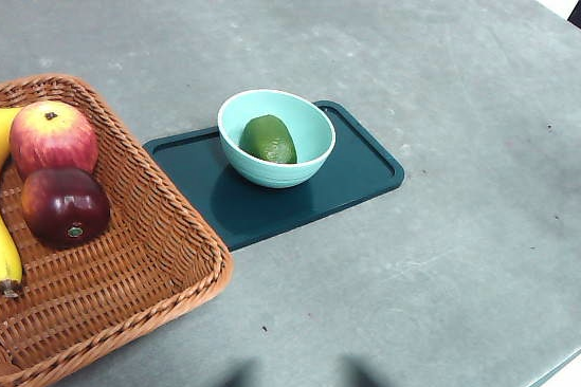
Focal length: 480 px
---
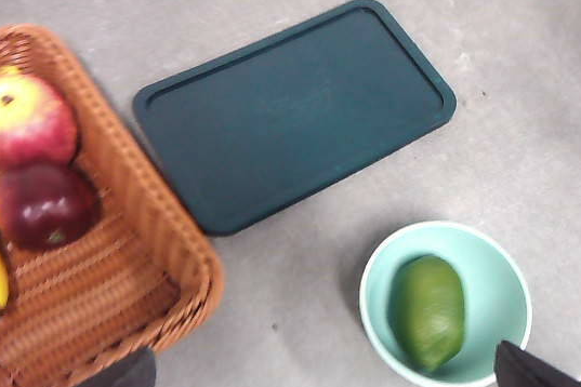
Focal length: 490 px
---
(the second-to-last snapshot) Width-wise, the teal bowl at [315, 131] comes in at 117mm.
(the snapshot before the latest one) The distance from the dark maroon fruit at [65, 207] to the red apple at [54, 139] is 66mm.
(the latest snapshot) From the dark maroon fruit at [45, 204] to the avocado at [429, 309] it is 274mm.
